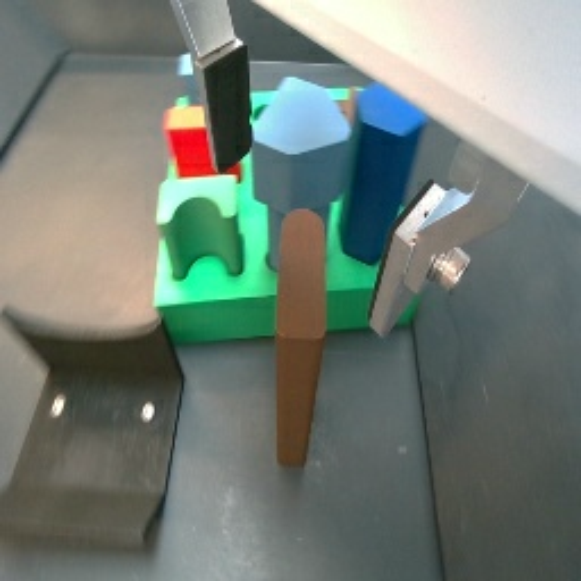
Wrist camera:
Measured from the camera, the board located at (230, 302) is 29.8 centimeters away.
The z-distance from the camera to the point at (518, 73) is 6.0 centimeters.
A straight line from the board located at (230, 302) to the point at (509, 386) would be 21.6 centimeters long.
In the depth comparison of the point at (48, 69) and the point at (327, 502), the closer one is the point at (327, 502).
